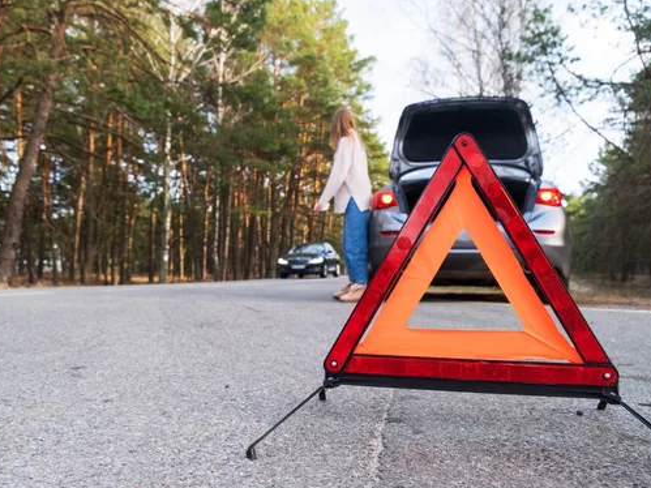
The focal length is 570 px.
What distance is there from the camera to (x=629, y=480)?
1.75 m

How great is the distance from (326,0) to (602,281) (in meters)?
24.4

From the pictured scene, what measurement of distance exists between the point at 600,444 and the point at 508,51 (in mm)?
15163

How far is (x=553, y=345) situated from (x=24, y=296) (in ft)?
25.4

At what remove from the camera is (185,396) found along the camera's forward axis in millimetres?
2685

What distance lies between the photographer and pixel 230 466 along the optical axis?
1826mm

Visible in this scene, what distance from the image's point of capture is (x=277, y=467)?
1.82 metres

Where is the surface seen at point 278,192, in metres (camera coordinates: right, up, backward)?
(-3.11, 3.41, -37.49)

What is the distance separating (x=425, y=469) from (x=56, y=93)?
643 inches

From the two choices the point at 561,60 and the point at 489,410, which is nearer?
the point at 489,410

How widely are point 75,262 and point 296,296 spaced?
27263 millimetres

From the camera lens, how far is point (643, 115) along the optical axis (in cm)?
1628

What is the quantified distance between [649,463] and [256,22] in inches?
662

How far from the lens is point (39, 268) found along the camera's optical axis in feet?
146

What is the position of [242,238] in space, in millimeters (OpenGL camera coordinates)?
(-6048, 427, -40976)

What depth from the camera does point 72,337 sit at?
4279 mm

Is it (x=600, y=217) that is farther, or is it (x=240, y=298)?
(x=600, y=217)

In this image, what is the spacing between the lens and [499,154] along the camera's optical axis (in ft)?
22.8

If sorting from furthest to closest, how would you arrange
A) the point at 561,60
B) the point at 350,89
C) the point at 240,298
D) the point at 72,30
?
1. the point at 350,89
2. the point at 72,30
3. the point at 561,60
4. the point at 240,298

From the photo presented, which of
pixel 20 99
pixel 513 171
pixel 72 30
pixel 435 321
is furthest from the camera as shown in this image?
pixel 20 99

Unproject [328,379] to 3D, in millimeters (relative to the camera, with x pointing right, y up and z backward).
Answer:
(9, -505, -2134)

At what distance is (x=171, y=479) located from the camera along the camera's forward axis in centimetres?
173

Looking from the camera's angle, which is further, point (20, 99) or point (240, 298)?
point (20, 99)
